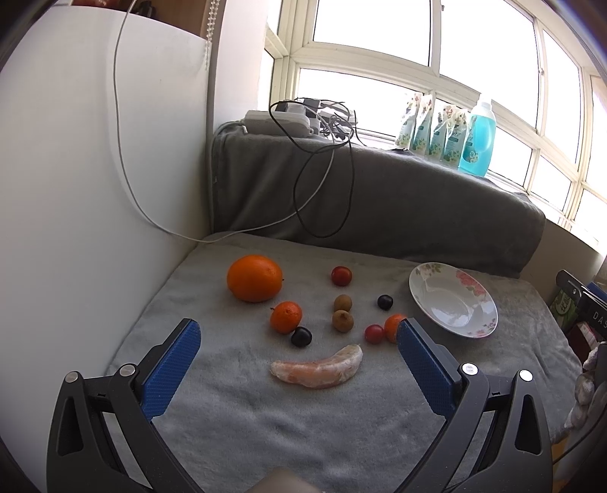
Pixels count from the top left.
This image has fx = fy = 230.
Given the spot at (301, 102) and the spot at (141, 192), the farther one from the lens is the spot at (301, 102).
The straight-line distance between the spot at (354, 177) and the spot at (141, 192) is 33.9 cm.
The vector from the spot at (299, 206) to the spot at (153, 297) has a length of 30.1 cm.
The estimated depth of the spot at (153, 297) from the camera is 29.5 cm.
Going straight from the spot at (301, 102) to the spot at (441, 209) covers 35.0 cm.
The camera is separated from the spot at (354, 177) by 39.0 cm.
